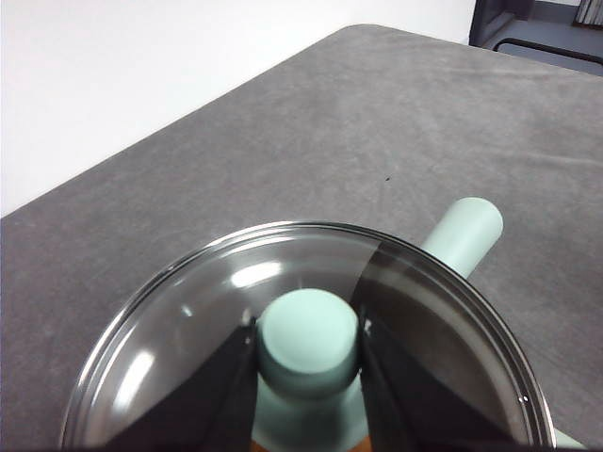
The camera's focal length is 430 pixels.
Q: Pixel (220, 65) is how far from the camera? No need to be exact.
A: 578 millimeters
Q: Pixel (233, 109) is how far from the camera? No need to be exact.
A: 574 millimeters
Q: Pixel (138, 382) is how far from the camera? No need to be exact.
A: 167 millimeters
